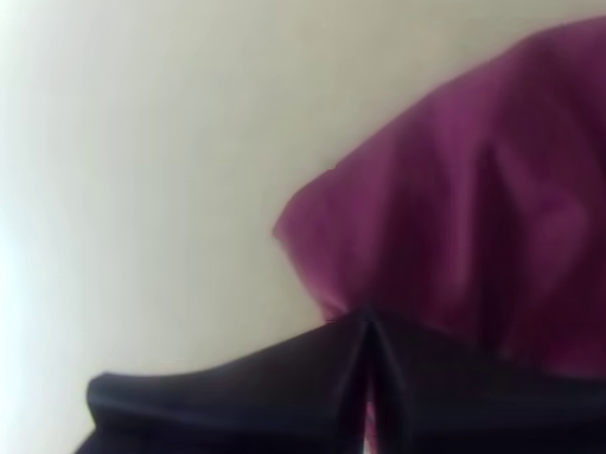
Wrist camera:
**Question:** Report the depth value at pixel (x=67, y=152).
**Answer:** around 0.215 meters

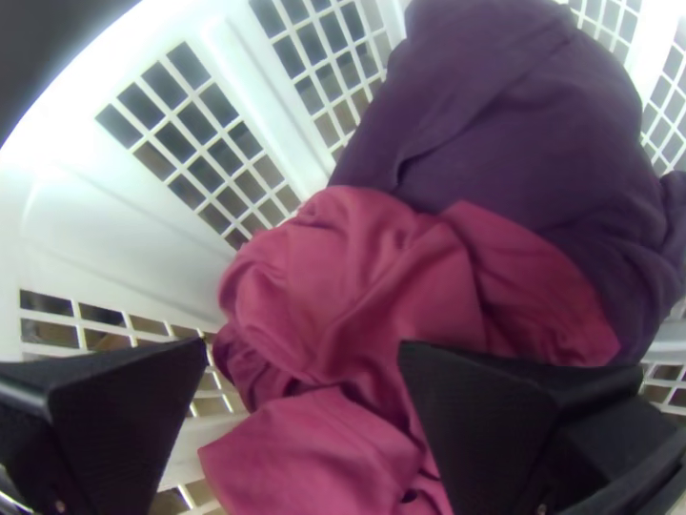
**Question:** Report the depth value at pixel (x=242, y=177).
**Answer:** around 0.279 meters

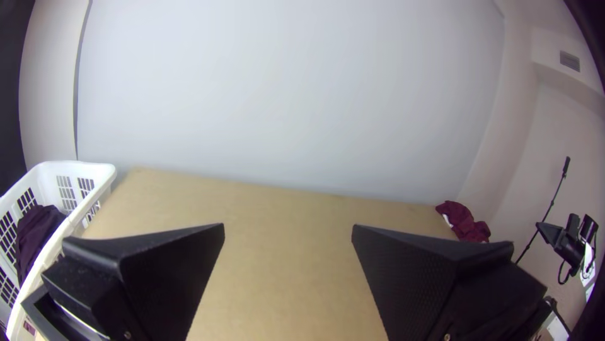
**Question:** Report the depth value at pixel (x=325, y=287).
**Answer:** around 0.333 meters

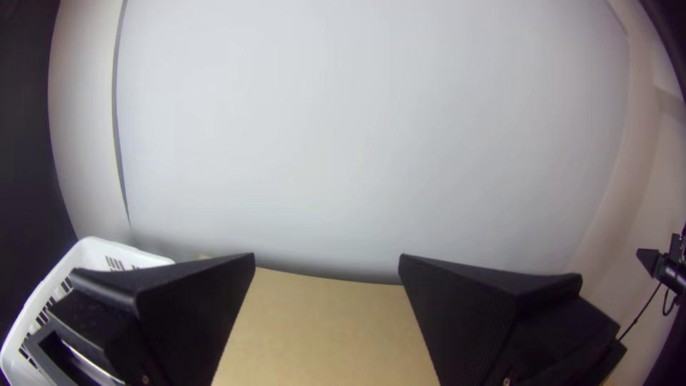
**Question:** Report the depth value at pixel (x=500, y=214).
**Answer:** around 0.584 meters

